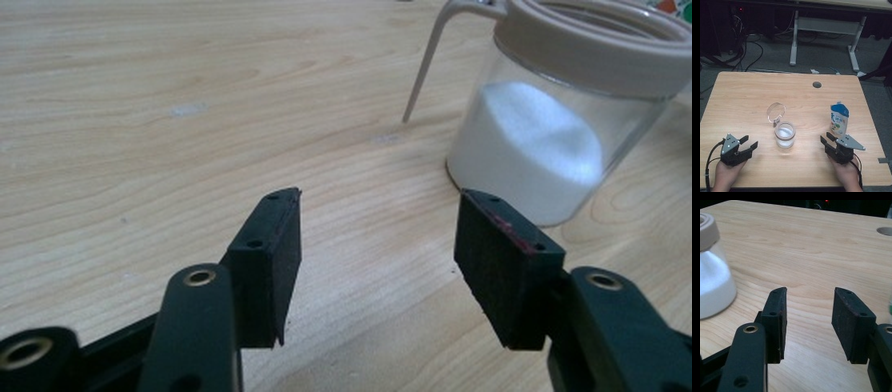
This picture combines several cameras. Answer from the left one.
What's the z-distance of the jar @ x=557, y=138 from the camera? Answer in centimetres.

15.4 centimetres or so.

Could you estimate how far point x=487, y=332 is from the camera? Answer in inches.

5.5 inches from the camera.

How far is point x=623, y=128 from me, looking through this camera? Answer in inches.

Roughly 5.8 inches from the viewpoint.

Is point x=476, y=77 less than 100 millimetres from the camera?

No

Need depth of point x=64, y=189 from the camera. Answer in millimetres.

It's about 164 millimetres away.

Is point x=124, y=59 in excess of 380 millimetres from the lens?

No

